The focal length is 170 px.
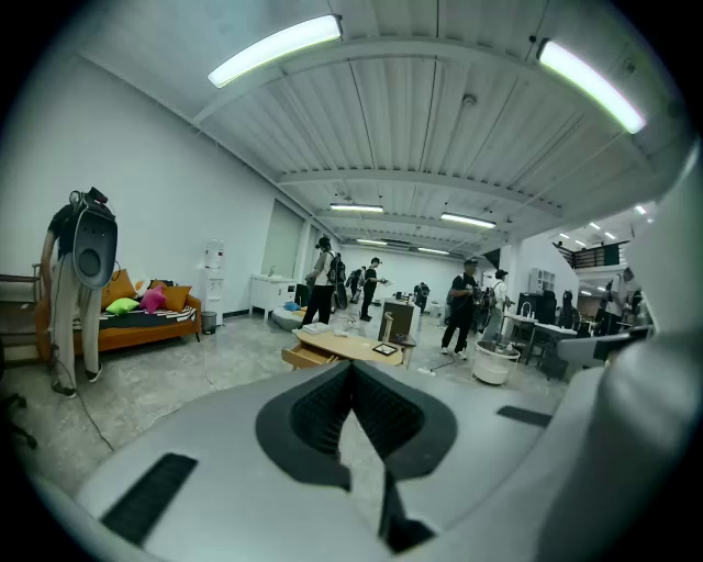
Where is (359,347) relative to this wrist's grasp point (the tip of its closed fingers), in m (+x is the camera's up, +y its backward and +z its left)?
(-0.530, -1.271, -0.064)

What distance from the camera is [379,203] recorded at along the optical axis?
3681 mm

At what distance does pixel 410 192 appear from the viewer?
9.692 feet

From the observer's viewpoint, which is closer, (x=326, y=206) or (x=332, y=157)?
(x=332, y=157)

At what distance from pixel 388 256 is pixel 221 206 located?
16.112ft

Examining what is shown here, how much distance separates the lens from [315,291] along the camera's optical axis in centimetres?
240.4

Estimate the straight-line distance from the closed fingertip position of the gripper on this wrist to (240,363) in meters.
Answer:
1.872

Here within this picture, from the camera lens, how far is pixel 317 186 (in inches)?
127.00

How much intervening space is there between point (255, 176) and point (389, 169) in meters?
2.412

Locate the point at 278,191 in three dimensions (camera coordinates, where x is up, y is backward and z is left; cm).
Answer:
(196.2, -321.6, 160.3)

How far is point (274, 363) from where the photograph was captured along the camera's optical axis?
5.127 feet

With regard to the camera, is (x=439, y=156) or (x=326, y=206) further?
(x=326, y=206)

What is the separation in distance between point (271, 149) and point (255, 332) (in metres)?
2.888

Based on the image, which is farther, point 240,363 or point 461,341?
point 461,341

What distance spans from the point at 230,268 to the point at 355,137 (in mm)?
2771

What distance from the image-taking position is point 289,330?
8.456 feet

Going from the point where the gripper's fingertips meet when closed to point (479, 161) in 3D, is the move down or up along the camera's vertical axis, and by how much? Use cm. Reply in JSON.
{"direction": "up", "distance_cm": 168.1}

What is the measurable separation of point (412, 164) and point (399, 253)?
364.4 centimetres

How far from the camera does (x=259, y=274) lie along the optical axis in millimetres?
3088

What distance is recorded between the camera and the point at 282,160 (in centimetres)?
238.6

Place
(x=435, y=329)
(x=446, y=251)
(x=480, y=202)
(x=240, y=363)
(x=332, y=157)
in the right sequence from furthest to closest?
(x=446, y=251) → (x=435, y=329) → (x=480, y=202) → (x=332, y=157) → (x=240, y=363)

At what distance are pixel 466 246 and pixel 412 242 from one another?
1895 millimetres

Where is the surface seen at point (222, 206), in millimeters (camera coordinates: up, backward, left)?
(1153, -2077, 2014)

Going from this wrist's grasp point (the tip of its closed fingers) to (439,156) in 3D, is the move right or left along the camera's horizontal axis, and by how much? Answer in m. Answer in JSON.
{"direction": "right", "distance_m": 1.206}

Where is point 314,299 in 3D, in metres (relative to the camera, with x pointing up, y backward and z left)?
(-0.278, -2.422, 0.547)

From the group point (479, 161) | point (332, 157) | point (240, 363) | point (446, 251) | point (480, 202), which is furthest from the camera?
point (446, 251)

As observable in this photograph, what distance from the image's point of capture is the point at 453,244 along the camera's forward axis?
4983 millimetres
